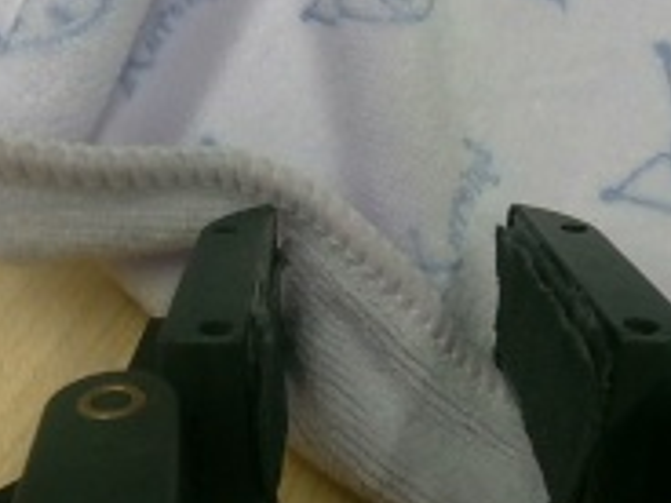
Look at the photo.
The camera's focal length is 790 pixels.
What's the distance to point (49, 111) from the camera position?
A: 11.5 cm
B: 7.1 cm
A
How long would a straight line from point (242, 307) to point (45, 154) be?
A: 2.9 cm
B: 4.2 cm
B
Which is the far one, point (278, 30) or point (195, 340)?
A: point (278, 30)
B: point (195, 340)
A
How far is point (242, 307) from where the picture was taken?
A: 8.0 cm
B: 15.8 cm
A
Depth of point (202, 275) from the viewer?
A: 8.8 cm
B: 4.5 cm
A
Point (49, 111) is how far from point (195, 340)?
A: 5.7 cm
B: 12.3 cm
A
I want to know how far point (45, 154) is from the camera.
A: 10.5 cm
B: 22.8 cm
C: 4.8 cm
A
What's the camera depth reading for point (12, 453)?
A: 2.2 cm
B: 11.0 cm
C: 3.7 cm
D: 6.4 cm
B
